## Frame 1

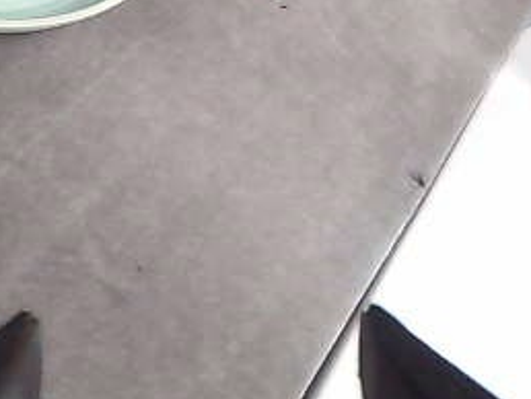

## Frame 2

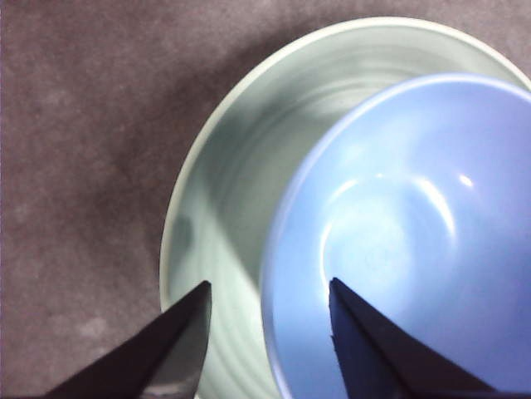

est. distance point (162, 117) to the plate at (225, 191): 4cm
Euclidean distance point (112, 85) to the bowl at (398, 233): 14cm
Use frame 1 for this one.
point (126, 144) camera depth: 38cm
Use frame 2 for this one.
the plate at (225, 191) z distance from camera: 15cm
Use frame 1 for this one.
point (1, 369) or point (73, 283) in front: point (1, 369)
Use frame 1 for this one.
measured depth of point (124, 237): 36cm
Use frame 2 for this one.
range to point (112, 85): 15cm
